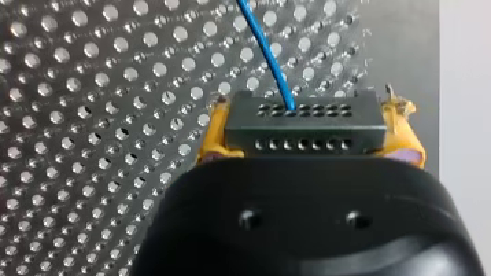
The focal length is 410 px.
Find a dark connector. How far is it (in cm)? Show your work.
Pixel: (306, 128)
Endpoints: (225, 123), (384, 123)
Apparent size = 384 - 225 = 159 px
Physical size: about 4.7 cm
Distance = focal length * physical size / apparent size = 410 * 4.7 / 159 = 12.1 cm
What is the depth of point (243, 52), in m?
0.28
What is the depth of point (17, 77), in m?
0.28
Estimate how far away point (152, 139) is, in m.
0.30
